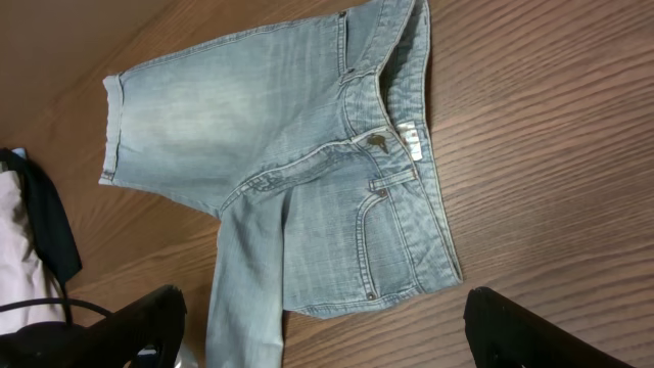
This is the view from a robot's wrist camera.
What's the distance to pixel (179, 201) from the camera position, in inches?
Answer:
20 inches
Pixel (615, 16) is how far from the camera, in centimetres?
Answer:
30 centimetres
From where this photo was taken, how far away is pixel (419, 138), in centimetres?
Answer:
36 centimetres
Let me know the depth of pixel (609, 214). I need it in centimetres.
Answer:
29 centimetres
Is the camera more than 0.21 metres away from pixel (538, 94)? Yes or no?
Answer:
Yes
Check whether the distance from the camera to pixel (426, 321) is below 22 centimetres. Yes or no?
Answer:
No
